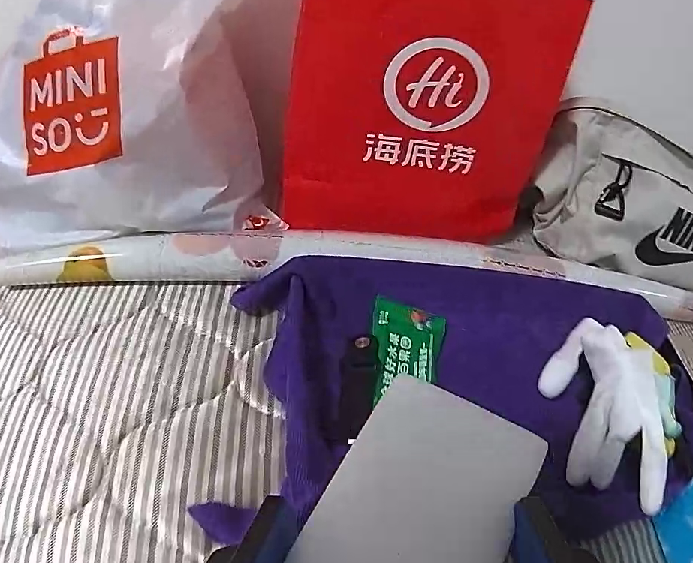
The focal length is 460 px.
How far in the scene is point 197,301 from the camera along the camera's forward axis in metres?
0.348

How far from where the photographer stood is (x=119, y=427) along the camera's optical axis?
25.5 centimetres

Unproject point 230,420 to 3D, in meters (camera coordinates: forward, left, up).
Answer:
(0.270, 0.073, -0.083)

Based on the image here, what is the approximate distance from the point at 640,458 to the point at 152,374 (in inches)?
12.63

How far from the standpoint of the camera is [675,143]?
0.386 meters

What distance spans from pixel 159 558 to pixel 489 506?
7.29 inches

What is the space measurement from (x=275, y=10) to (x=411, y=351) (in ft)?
0.993

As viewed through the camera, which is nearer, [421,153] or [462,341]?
[462,341]

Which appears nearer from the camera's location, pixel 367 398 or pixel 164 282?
pixel 367 398

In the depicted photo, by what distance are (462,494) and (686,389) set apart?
0.324 m

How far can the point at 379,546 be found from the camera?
0.100 meters

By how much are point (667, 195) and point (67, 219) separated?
555 mm

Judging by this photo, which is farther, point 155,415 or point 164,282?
point 164,282

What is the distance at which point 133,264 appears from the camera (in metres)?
0.335

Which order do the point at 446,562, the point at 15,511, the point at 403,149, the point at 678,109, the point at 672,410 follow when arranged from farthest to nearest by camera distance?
the point at 678,109 → the point at 403,149 → the point at 672,410 → the point at 15,511 → the point at 446,562

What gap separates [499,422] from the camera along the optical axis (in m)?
0.121

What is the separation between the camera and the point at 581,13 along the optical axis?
0.309 m

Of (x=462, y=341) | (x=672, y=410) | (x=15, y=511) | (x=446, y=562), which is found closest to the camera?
(x=446, y=562)

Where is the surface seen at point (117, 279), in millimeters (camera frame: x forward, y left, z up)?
(341, 184, 10)

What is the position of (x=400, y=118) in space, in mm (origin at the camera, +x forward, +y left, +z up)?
(369, -41, 138)

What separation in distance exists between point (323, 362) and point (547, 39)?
317 millimetres

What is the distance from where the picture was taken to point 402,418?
123 mm

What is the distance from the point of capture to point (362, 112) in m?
0.365
